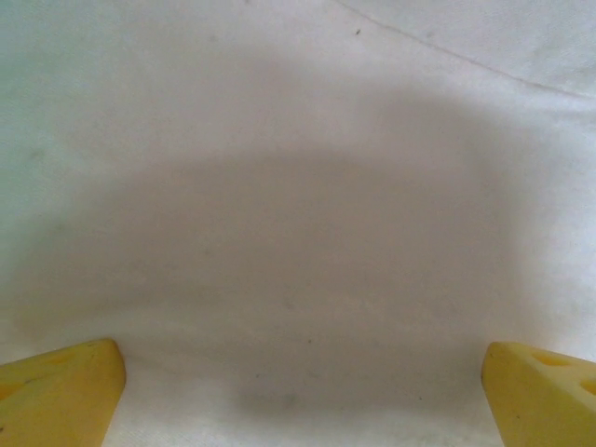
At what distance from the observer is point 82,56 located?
10.3 centimetres

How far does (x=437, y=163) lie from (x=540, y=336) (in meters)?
0.057

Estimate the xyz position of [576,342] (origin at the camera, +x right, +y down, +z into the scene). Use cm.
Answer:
(7.9, 3.3, 10.3)

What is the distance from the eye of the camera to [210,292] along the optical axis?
0.322ft

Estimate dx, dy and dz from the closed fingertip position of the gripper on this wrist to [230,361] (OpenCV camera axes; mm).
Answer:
(-19, 2, 3)

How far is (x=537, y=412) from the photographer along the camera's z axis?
7.4cm

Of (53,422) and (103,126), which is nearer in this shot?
(53,422)

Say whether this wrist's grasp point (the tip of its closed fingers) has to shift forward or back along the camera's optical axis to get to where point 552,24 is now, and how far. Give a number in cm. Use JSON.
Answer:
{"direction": "forward", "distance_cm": 1.9}

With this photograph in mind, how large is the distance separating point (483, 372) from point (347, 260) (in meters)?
0.045

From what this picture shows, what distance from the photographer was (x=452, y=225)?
4.10 inches

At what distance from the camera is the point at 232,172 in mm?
102

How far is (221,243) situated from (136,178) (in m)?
0.029

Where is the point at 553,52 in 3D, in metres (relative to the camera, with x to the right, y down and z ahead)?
(0.079, -0.053, 0.111)

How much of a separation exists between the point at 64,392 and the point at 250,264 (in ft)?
0.161

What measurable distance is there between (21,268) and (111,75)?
5.8 centimetres

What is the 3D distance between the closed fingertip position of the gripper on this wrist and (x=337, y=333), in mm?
12

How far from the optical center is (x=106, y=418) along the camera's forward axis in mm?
88

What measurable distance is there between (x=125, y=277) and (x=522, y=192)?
114 mm

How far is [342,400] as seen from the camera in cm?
9.8

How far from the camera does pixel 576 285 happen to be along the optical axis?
0.105 m

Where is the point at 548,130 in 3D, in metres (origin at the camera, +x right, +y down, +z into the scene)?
(0.075, -0.028, 0.109)

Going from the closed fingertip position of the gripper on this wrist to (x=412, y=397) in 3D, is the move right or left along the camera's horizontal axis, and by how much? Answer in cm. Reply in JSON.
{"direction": "right", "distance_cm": 3.0}

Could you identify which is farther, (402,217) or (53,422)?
(402,217)

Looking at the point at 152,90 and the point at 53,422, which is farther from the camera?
the point at 152,90

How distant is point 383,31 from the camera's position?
109mm
